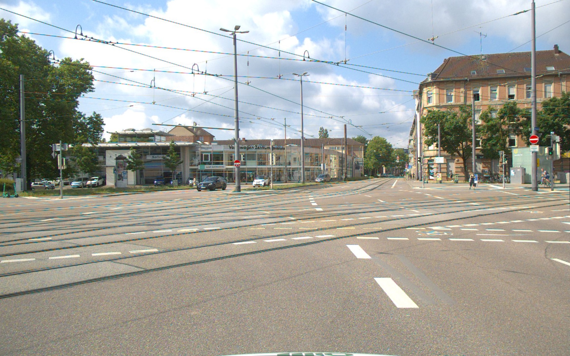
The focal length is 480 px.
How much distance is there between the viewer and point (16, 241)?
36.5ft

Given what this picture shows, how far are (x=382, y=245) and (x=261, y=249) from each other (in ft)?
8.15

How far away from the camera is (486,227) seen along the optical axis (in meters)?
12.7

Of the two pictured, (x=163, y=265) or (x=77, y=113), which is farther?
(x=77, y=113)

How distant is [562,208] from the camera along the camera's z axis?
18.5 metres

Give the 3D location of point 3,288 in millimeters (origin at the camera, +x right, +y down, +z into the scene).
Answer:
(-3738, 1413, 6254)

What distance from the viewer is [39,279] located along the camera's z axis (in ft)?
22.2

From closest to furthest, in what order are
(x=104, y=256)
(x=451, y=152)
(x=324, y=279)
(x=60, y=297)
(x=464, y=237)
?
(x=60, y=297), (x=324, y=279), (x=104, y=256), (x=464, y=237), (x=451, y=152)

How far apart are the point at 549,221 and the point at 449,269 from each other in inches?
333

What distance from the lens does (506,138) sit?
246 feet

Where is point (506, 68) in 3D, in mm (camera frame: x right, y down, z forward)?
(34362, -16056, 75896)

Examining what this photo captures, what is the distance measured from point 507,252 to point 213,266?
18.0 ft

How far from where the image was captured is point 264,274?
281 inches

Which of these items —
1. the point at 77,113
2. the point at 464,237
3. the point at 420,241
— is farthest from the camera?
the point at 77,113

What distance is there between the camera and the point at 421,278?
22.5 feet

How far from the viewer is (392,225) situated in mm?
13221

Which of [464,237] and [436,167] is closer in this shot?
[464,237]

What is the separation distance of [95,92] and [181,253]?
64.1 metres

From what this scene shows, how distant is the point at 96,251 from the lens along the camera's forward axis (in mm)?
9393

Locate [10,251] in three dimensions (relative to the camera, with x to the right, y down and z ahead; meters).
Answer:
(-5.57, 1.46, 9.56)

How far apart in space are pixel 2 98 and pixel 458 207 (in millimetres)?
48464

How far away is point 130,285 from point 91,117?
216 ft

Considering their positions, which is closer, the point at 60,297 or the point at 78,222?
the point at 60,297
